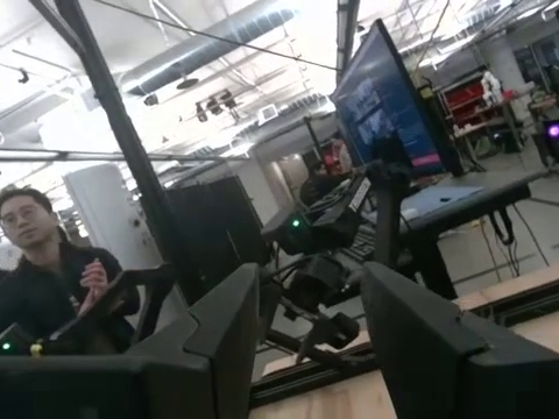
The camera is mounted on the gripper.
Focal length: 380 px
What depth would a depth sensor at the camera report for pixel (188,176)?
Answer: 4.87 m.
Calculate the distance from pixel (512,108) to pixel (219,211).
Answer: 3.97 m.
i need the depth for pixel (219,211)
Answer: 4.83 m.
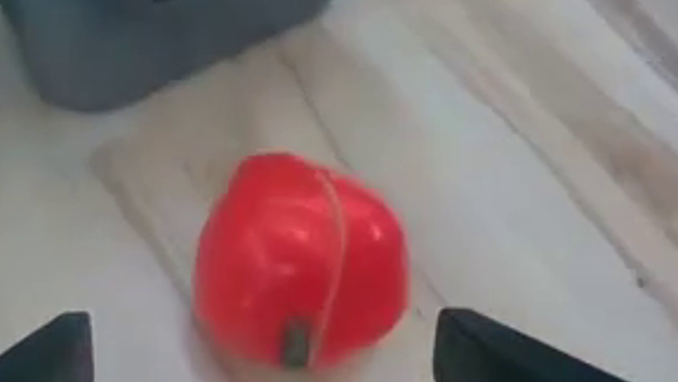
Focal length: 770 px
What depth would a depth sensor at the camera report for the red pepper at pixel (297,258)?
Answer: 0.19 m.
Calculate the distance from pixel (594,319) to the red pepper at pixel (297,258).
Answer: 0.11 m.
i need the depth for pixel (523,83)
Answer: 0.29 m.
